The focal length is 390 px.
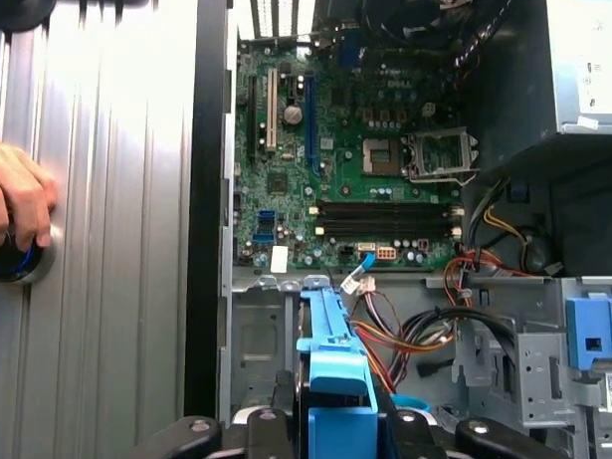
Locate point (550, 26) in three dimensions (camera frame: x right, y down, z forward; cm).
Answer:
(18.5, -15.3, 29.6)

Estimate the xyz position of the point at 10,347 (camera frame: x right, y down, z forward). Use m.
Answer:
(-0.300, 0.120, 0.393)

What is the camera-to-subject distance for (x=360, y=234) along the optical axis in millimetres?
406

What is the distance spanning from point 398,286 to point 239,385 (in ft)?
0.64

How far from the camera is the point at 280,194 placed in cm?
40.9

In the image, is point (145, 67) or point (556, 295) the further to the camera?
point (145, 67)

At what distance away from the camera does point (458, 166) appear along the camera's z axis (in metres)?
0.41

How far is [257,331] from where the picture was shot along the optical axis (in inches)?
15.94

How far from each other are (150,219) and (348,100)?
0.815 ft

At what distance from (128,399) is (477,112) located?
1.515 feet

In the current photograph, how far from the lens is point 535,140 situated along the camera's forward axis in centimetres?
31.0

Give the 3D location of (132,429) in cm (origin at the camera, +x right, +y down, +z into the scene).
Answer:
(-17.5, 20.3, 39.1)

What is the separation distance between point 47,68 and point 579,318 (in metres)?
0.55

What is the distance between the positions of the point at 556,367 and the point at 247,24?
1.322ft

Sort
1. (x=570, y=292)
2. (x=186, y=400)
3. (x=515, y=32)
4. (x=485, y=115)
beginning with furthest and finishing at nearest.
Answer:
1. (x=485, y=115)
2. (x=515, y=32)
3. (x=570, y=292)
4. (x=186, y=400)

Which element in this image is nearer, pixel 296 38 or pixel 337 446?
pixel 337 446

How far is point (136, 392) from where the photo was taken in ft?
1.30

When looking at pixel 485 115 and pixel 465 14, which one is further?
pixel 485 115

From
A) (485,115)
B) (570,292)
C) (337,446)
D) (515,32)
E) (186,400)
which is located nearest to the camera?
(337,446)

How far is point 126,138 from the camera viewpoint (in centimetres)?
42.7

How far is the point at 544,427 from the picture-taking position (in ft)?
0.83

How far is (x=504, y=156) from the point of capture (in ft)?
1.16

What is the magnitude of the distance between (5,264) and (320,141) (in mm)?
330
